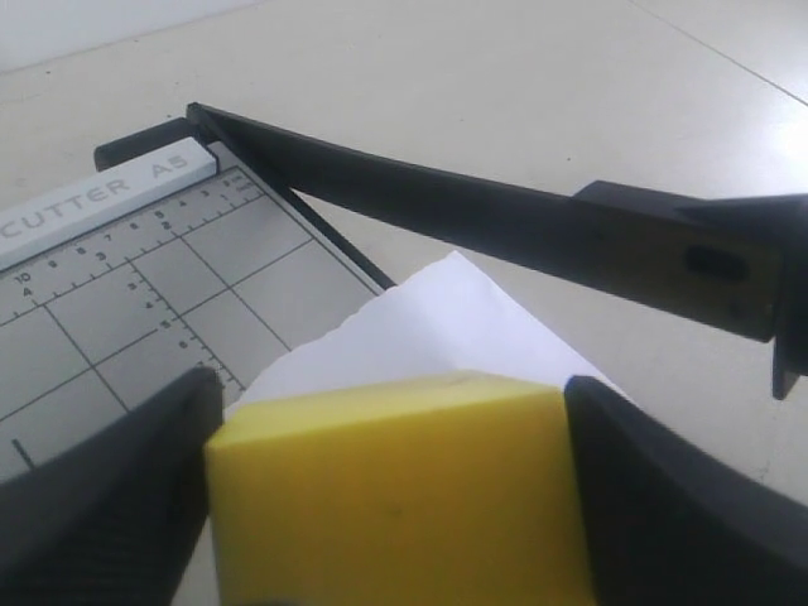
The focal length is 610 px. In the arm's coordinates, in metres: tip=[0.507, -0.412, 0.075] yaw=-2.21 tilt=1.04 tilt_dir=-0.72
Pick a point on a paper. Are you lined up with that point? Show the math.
Paper: pixel (447, 321)
Going straight down, the gripper lands at: (334, 563)
Error right in the image ≈ 0.033 m
Error up in the image ≈ 0.075 m
Image right, in the arm's axes = (cos(yaw), sin(yaw)) = (cos(-2.21), sin(-2.21)) = (-0.597, -0.803)
Image up, in the arm's axes = (-sin(yaw), cos(yaw)) = (0.803, -0.597)
Move = error right * image right + error up * image up = 0.033 * (-0.597, -0.803) + 0.075 * (0.803, -0.597) = (0.041, -0.071) m
Goal = tip + move = (0.507, -0.412) + (0.041, -0.071) = (0.548, -0.483) m
Distance to move = sqrt(0.041^2 + (-0.071)^2) = 0.082 m
Lined up (within 0.02 m)? 0.082 >= 0.02, so no
